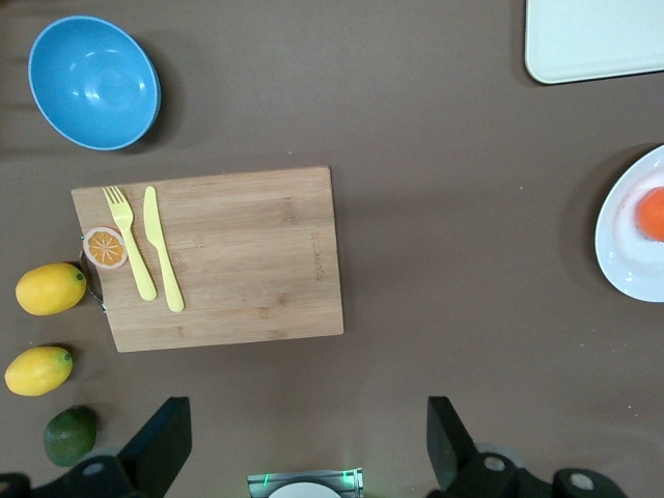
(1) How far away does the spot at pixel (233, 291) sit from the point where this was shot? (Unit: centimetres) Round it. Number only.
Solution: 55
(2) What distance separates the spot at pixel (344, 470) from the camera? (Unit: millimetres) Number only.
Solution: 670
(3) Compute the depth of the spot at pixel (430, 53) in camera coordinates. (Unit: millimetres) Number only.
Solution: 478
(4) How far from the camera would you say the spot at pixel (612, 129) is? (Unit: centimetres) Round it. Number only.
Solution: 51
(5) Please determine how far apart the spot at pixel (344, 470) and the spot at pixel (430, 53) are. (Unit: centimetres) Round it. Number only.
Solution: 64
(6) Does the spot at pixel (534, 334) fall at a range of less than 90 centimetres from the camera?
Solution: yes
